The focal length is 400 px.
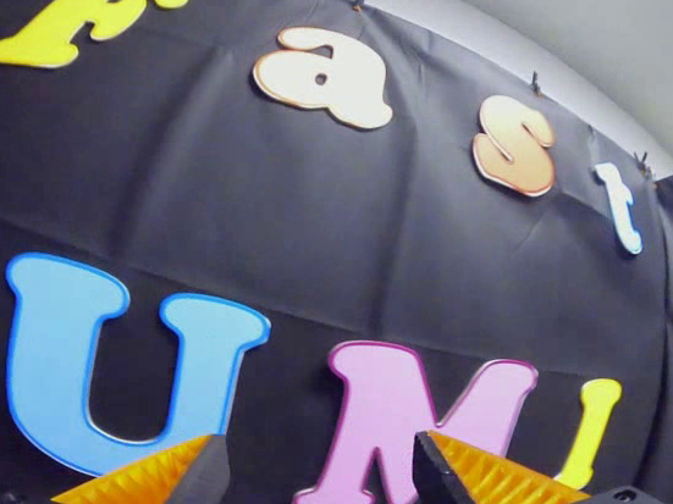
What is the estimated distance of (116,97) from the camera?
0.409 metres

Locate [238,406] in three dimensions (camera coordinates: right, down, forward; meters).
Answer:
(-0.110, 0.201, 0.404)

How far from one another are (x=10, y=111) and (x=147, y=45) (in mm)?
221

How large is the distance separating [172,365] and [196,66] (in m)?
0.435

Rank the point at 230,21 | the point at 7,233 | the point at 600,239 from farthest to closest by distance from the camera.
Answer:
the point at 600,239 > the point at 230,21 > the point at 7,233

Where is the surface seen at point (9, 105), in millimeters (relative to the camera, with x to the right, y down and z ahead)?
(-440, -231, 352)

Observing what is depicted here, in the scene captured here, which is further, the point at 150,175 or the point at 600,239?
the point at 600,239

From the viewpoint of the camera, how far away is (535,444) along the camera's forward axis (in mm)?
522

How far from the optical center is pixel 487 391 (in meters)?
0.500

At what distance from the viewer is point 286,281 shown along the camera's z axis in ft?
1.466

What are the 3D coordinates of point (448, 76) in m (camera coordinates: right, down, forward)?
(0.200, -0.350, 0.603)

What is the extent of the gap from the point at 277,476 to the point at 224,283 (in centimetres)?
28.0

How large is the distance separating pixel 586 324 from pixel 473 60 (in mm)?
605

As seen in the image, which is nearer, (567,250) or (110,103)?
(110,103)

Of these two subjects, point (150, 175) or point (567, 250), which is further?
point (567, 250)

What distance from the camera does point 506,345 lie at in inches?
20.83

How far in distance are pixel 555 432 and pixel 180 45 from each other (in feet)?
3.034

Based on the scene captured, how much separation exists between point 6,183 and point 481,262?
2.156ft

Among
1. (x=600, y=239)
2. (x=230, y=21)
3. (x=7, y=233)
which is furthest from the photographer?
(x=600, y=239)

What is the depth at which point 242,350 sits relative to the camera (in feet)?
1.350

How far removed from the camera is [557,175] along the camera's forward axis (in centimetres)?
65.0

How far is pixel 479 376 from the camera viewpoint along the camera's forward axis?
50.1cm

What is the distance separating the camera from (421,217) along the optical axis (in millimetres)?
518
